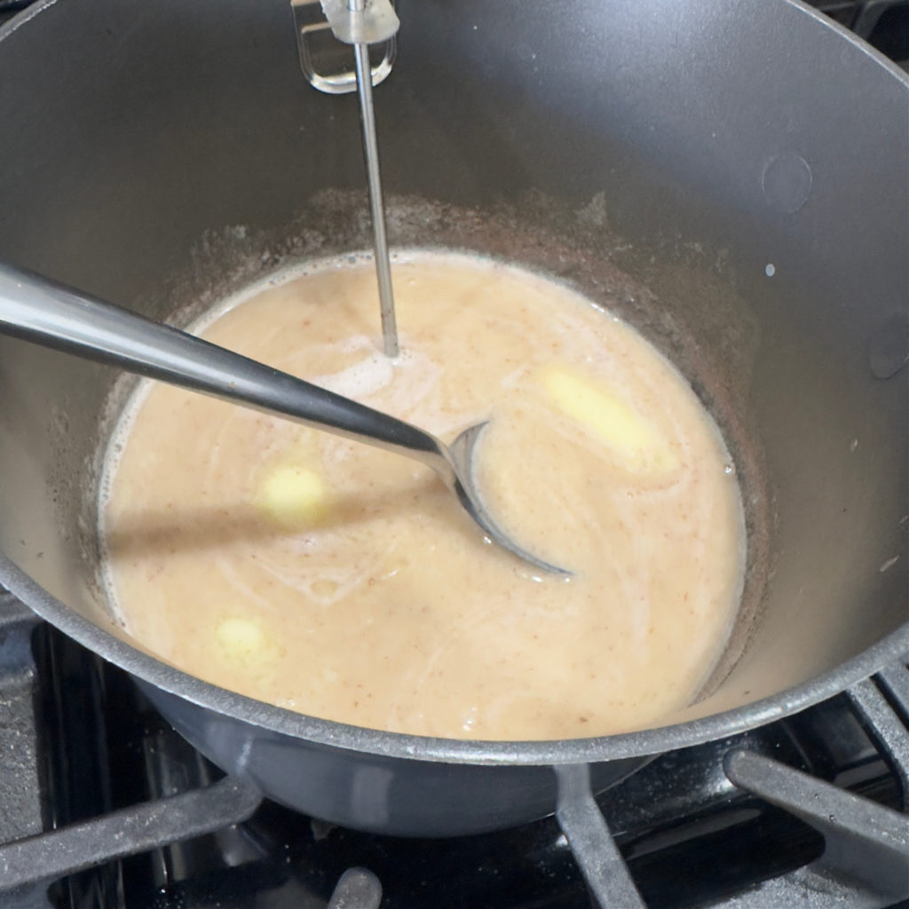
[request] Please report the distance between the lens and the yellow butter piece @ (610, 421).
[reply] 39.1 centimeters
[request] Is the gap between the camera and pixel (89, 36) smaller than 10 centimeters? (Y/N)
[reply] N
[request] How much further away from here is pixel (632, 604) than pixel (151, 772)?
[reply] 5.0 centimeters
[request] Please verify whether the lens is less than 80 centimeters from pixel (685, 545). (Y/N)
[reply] Y
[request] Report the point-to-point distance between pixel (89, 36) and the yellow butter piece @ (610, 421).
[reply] 16.7 centimeters
